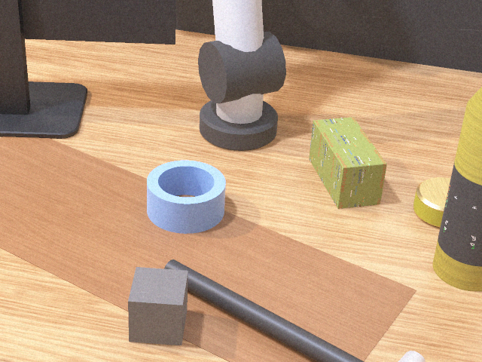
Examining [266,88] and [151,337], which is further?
[266,88]

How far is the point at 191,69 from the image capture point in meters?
1.603

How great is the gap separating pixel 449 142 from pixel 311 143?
0.794 ft

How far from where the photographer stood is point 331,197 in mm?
1281

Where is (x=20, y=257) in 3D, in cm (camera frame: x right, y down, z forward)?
(-27.8, 9.6, 113.4)

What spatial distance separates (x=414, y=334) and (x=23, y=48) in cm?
72.6

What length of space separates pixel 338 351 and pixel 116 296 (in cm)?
27.8

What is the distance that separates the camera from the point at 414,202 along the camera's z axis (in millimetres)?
1259

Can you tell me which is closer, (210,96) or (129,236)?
(129,236)

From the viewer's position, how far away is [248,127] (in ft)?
4.489

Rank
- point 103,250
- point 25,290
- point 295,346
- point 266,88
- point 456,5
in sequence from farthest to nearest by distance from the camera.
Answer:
point 456,5 → point 266,88 → point 103,250 → point 25,290 → point 295,346

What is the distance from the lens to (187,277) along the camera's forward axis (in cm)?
102.5

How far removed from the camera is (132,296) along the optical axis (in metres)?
0.992

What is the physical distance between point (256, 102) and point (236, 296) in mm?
405

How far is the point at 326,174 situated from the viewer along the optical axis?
1294 mm

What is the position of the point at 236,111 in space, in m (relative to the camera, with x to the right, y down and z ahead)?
(-0.007, -0.106, 1.366)

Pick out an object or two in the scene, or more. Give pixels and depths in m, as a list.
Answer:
- box [347, 162]: 1.235 m

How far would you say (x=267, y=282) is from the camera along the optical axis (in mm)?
1118
